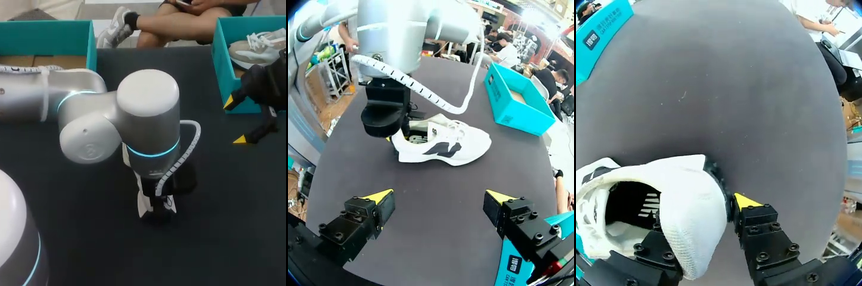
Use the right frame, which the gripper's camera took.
The depth of the point at (821, 118) is 0.17 meters.
A straight line from the point at (755, 47) to the point at (762, 191) would be 0.25 meters long.
From the viewpoint of this photo, the point at (630, 90) is 0.16 meters away.
In the real scene, the point at (722, 96) and the point at (764, 143) are separated by 0.09 meters, point to point.
Out of the point at (755, 47) and the point at (762, 191), the one further from the camera is the point at (755, 47).
